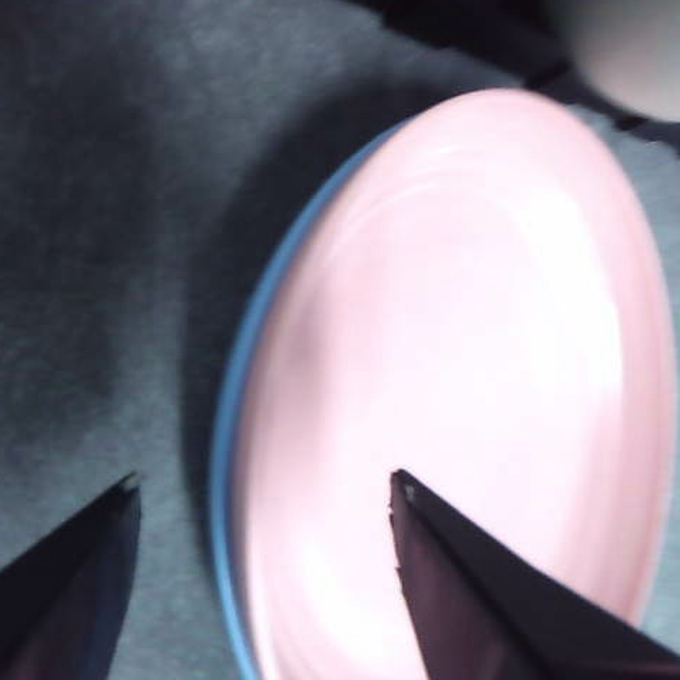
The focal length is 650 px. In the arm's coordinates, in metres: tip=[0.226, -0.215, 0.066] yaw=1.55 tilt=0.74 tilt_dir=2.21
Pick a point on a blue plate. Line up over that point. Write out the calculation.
Blue plate: at (222, 423)
Where the gripper would land: (243, 486)
Error right in the picture ≈ 0.000 m
Error up in the picture ≈ 0.012 m
Picture right, in the arm's axes = (cos(yaw), sin(yaw)) = (cos(1.55), sin(1.55)) = (0.021, 1.000)
Picture up, in the arm's axes = (-sin(yaw), cos(yaw)) = (-1.000, 0.021)
Move = error right × picture right + error up × picture up = 0.000 × (0.021, 1.000) + 0.012 × (-1.000, 0.021) = (-0.012, 0.000) m
Target = tip + move = (0.226, -0.215) + (-0.012, 0.000) = (0.214, -0.215) m
Length of the move = √((-0.012)² + 0.000²) = 0.012 m
Lined up already (within 0.02 m)? 0.012 < 0.02, so yes
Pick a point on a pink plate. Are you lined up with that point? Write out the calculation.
Pink plate: at (457, 380)
Where the gripper would land: (243, 486)
Error right in the picture ≈ 0.100 m
Error up in the picture ≈ 0.021 m
Picture right, in the arm's axes = (cos(yaw), sin(yaw)) = (cos(1.55), sin(1.55)) = (0.021, 1.000)
Picture up, in the arm's axes = (-sin(yaw), cos(yaw)) = (-1.000, 0.021)
Move = error right × picture right + error up × picture up = 0.100 × (0.021, 1.000) + 0.021 × (-1.000, 0.021) = (-0.019, 0.100) m
Target = tip + move = (0.226, -0.215) + (-0.019, 0.100) = (0.207, -0.115) m
Length of the move = √((-0.019)² + 0.100²) = 0.102 m
Lined up (within 0.02 m)? 0.102 ≥ 0.02, so no
